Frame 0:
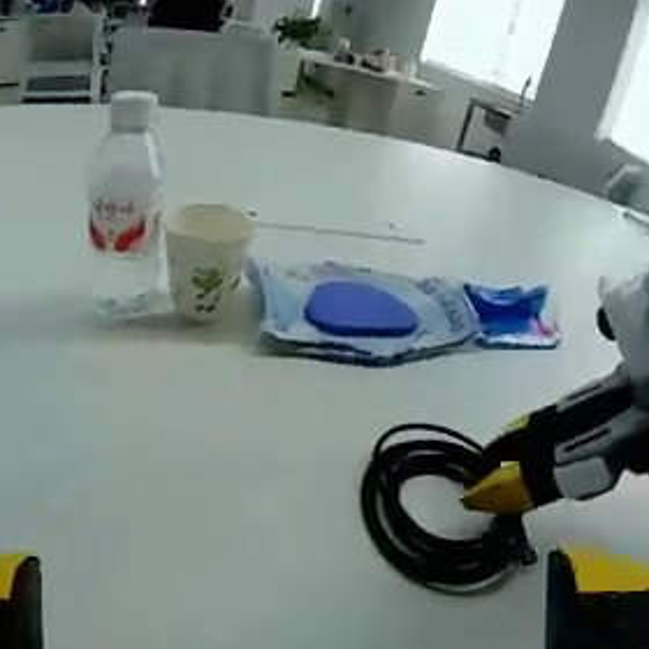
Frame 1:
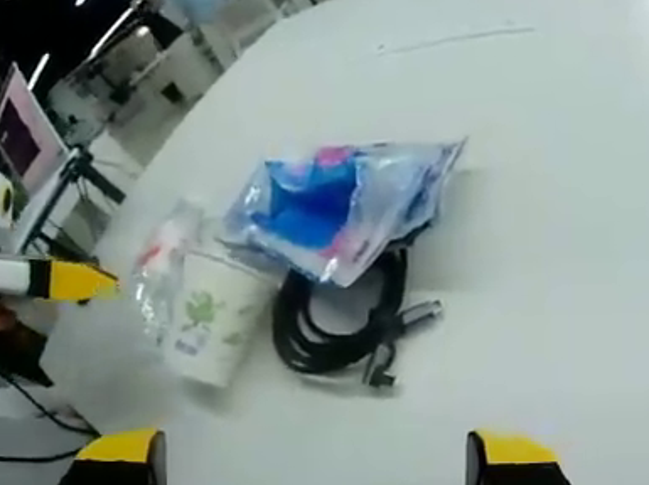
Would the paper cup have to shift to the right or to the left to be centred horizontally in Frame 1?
Right.
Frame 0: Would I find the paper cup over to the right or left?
Left.
